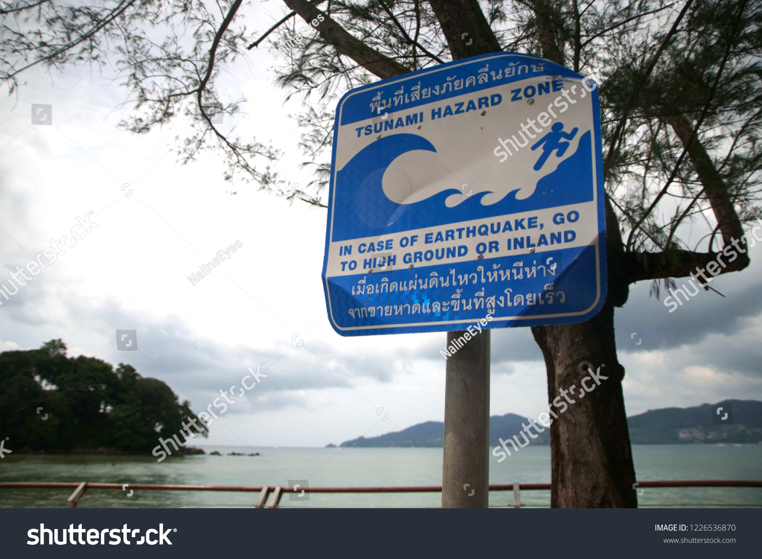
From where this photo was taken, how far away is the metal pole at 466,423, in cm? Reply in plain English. Roughly 110.1 cm.
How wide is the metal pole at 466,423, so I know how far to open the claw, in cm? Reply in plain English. 8.8 cm
